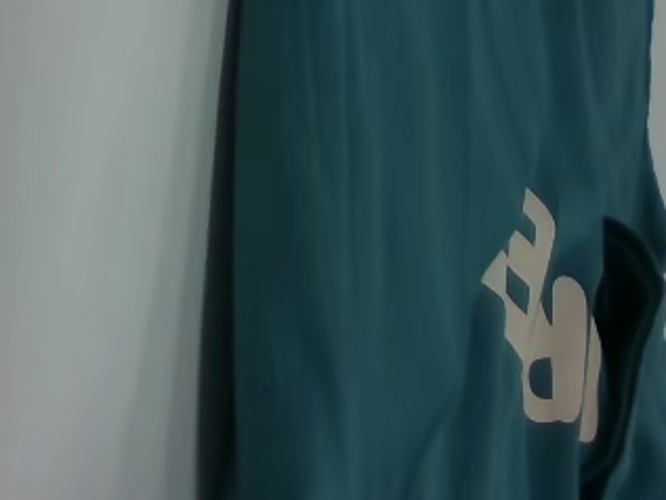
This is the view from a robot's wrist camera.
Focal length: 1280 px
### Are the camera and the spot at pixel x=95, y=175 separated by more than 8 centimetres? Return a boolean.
True

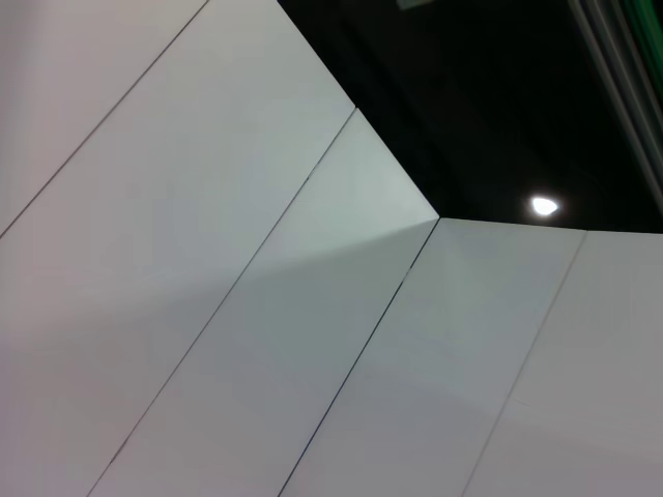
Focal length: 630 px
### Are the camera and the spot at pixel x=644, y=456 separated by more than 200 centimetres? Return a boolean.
False

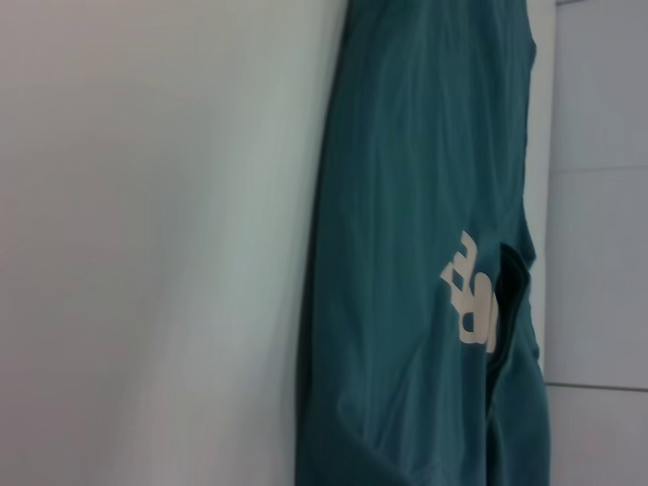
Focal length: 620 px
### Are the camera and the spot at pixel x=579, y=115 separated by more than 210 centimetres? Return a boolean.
False

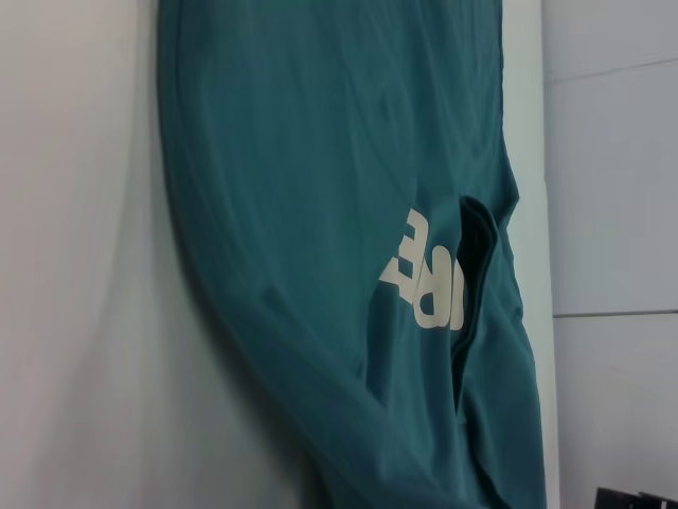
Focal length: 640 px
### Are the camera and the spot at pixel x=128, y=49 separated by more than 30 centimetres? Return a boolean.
False

